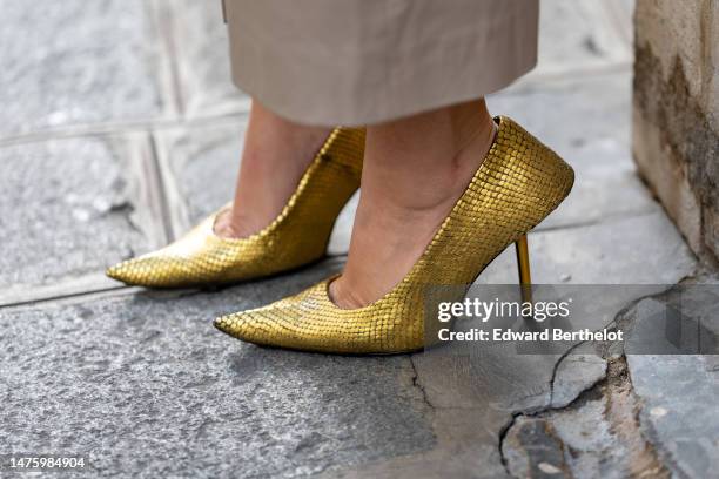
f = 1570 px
Q1. Judging from the image, how far is the stiletto heel seen at 524,269 from the point at 717,61 in millimeters?
A1. 188 millimetres

Q2. How far is the point at 239,13 away from the point at 711,218 in millimeters?
A2. 369 millimetres

Q3. Distance of the stiletto heel from the lens in millimeters?
A3. 1054 millimetres

Q4. depth check: the point at 711,218 vs the point at 62,44, which is farther
A4. The point at 62,44

Q5. Can you tell how far the point at 717,61 is from the camera in millimeters?
A5. 1042 millimetres

Q6. What's the range from the camera to the point at 239,13 in millimeters?
A6. 951 millimetres

